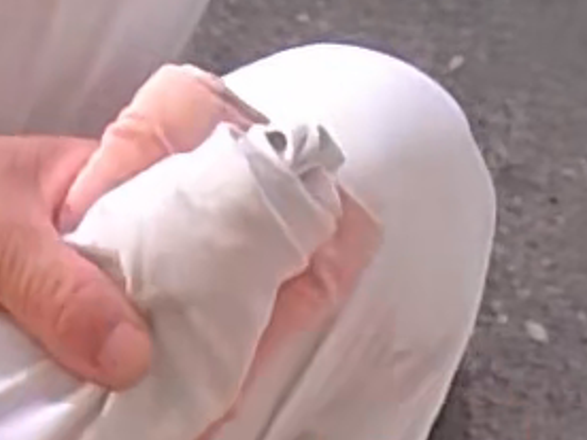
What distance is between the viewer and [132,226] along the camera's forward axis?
1.017ft

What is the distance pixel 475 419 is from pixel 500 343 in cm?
5.8

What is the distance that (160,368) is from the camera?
1.026ft

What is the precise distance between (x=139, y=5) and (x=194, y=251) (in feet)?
0.53

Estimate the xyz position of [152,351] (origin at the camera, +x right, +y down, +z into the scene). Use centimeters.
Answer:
(-3.6, 3.4, 31.2)

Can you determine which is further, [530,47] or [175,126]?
[530,47]

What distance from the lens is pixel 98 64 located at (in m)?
0.46

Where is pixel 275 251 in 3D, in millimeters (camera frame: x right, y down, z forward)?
(-5, 8, 308)

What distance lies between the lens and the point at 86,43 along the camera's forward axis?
45.1cm

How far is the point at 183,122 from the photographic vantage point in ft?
1.07

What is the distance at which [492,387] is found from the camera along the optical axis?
86.5 cm

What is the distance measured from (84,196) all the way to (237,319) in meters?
0.06

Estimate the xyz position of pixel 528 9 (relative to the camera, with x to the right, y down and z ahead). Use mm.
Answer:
(175, -158, 944)

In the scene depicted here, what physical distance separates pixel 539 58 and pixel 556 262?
0.509ft

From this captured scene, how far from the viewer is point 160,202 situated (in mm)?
308

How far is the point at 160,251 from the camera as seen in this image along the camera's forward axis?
1.005ft

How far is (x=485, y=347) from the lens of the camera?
0.89 meters

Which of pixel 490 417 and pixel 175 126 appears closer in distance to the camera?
pixel 175 126

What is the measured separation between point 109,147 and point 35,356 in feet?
0.21

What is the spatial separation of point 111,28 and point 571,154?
1.786 ft
